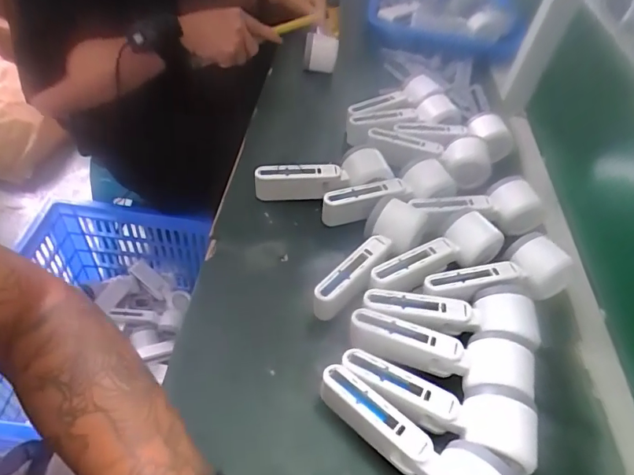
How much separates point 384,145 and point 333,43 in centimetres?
21.7

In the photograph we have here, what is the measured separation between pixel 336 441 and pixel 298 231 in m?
0.23

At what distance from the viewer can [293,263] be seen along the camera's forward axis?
49.1cm

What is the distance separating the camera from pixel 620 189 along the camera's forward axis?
112.5 cm

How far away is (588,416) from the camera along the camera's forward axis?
41.3cm

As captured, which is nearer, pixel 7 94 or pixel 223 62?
pixel 223 62

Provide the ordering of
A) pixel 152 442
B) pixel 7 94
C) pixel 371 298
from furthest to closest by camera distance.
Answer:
1. pixel 7 94
2. pixel 371 298
3. pixel 152 442

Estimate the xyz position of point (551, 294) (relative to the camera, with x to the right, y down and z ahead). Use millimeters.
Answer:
(248, 60, 475)

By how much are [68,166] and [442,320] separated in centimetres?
127.1

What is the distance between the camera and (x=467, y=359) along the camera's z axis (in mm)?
401

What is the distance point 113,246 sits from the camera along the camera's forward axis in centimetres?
97.9

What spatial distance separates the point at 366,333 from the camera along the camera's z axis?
0.41m

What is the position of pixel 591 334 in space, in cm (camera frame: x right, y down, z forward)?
(27.9, 9.9, 45.5)

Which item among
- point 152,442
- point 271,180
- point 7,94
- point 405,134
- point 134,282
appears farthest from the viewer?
point 7,94

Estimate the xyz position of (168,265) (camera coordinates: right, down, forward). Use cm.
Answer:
(-33.7, 6.3, 101.8)

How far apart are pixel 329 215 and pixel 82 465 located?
335 mm

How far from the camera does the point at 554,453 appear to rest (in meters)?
0.39

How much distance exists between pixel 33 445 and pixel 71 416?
0.27 m

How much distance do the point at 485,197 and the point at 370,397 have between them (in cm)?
28.0

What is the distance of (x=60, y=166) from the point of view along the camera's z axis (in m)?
1.32

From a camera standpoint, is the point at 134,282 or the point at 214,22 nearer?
the point at 214,22

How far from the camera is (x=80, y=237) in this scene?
0.95 m

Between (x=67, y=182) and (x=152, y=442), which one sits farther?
(x=67, y=182)
